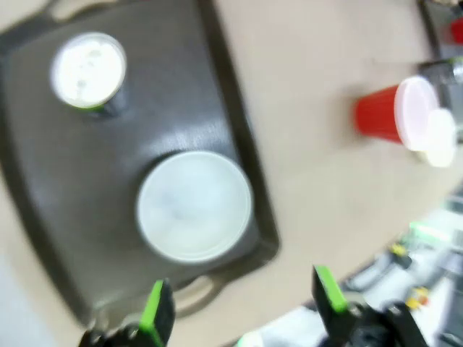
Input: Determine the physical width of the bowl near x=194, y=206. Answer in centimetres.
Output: About 13.7 cm.
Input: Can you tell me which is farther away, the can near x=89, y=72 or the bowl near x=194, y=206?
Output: The bowl.
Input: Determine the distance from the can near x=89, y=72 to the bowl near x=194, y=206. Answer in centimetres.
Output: About 19.7 cm.
